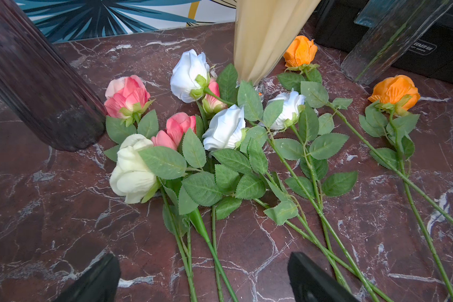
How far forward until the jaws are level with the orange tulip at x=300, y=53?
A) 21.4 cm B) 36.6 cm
B)
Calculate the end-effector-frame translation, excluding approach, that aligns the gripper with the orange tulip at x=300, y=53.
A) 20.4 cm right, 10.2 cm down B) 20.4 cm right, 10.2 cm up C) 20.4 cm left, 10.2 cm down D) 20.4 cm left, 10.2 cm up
B)
